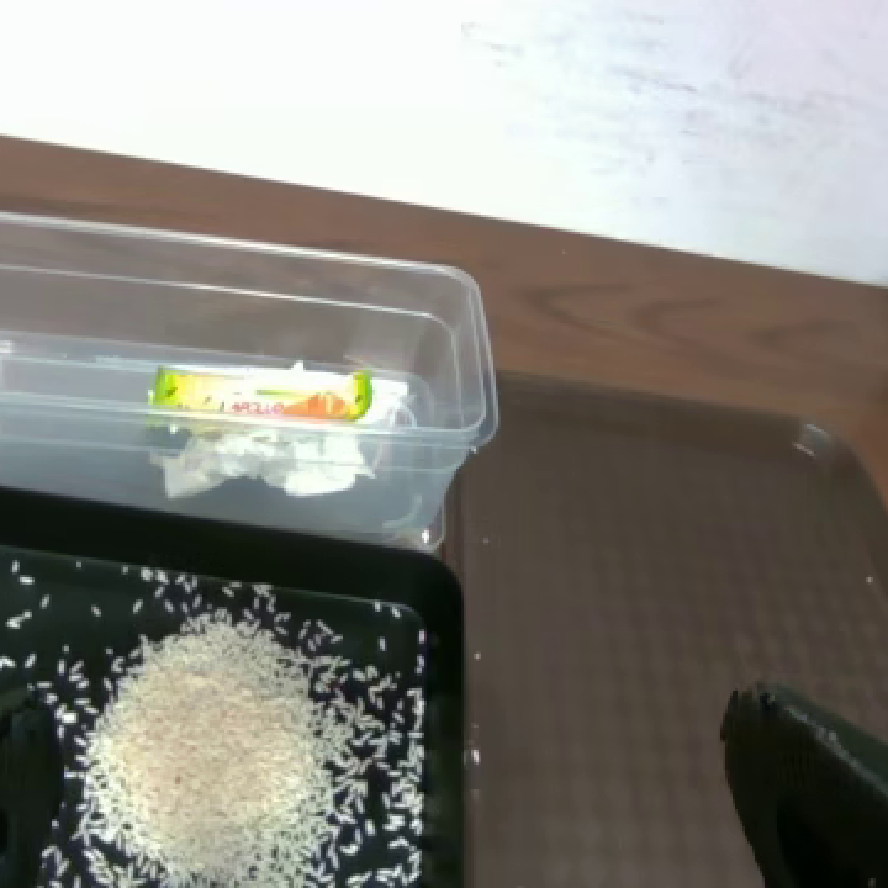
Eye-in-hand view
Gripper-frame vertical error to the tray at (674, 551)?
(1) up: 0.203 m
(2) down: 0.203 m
2

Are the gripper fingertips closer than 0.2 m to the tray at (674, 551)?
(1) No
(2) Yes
1

